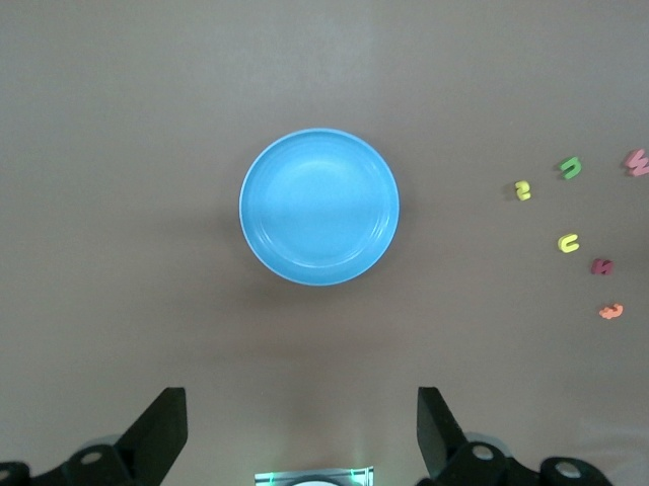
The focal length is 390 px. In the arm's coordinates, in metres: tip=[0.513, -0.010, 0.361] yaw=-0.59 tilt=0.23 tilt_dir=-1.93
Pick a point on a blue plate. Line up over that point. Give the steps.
Blue plate: at (318, 203)
Going straight down, the gripper lands at: (303, 210)
Gap right in the picture ~ 0.019 m
Gap up in the picture ~ 0.009 m
Picture right, in the arm's axes = (cos(yaw), sin(yaw)) = (cos(-0.59), sin(-0.59)) = (0.831, -0.556)
Picture up, in the arm's axes = (-sin(yaw), cos(yaw)) = (0.556, 0.831)
Move = gap right * picture right + gap up * picture up = 0.019 * (0.831, -0.556) + 0.009 * (0.556, 0.831) = (0.021, -0.003) m
Goal = tip + move = (0.513, -0.010) + (0.021, -0.003) = (0.534, -0.013) m
Length of the move = sqrt(0.021**2 + (-0.003)**2) = 0.021 m
Lined up before moving (within 0.02 m)? 0.021 >= 0.02, so no
